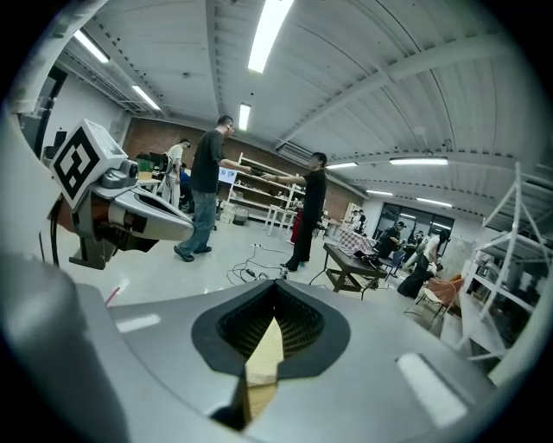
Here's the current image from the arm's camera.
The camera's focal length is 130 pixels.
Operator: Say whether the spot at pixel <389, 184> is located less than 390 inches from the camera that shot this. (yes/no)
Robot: Yes.
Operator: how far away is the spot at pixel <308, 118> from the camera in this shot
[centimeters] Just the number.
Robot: 231.5
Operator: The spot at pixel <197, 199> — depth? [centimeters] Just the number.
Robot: 132.0
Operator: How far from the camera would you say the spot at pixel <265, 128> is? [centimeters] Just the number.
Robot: 339.4
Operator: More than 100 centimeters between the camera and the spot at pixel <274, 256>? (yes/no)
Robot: Yes.
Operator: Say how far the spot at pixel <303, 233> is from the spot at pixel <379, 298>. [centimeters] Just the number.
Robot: 184.4
